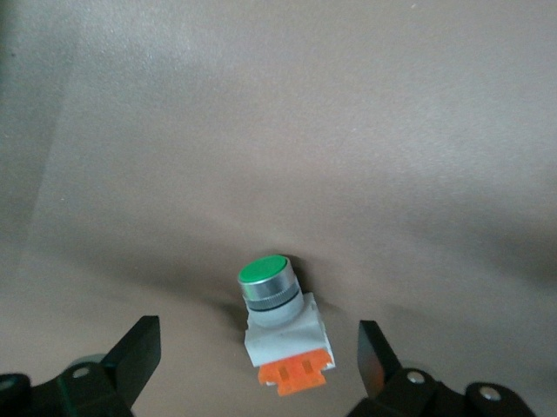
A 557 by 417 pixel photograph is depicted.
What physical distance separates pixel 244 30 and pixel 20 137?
0.117 meters

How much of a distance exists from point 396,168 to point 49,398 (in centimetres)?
15.9

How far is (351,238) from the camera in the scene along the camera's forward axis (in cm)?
17.0

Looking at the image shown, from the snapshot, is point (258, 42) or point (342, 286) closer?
point (258, 42)

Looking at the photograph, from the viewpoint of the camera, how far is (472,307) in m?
0.179

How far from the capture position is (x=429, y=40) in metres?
0.148

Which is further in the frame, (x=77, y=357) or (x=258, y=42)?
(x=77, y=357)

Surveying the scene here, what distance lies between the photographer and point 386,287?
17.6cm

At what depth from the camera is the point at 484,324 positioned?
0.596 feet

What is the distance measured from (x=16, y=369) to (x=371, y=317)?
7.85 inches

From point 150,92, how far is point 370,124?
102 mm

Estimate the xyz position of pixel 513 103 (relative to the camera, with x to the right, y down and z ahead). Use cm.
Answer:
(10.8, -5.0, 15.4)

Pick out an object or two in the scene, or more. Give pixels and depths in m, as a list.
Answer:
- mat (280, 326): 0.155 m

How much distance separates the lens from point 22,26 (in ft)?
0.482

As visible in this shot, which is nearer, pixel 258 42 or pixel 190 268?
pixel 258 42

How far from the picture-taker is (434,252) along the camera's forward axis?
0.172 meters

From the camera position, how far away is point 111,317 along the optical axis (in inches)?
7.12

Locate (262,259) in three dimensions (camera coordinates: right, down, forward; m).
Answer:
(-0.009, 0.024, 0.169)
